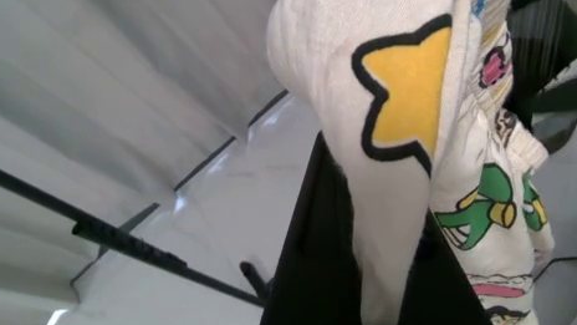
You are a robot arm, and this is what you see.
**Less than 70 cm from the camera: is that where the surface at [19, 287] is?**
No

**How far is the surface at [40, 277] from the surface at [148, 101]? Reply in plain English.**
The real-world distance between the surface at [40, 277] and the surface at [148, 101] is approximately 78 cm.

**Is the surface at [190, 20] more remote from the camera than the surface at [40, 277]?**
No

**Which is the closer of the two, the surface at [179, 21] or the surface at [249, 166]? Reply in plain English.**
Of the surface at [179, 21] and the surface at [249, 166], the one in front from the camera's view is the surface at [179, 21].

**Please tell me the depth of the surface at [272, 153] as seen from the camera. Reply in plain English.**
The scene depth at the surface at [272, 153] is 160 cm.

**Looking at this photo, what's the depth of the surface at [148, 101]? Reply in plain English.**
The surface at [148, 101] sits 146 cm from the camera.

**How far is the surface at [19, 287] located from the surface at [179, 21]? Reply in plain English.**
A straight line from the surface at [19, 287] to the surface at [179, 21] would be 107 cm long.

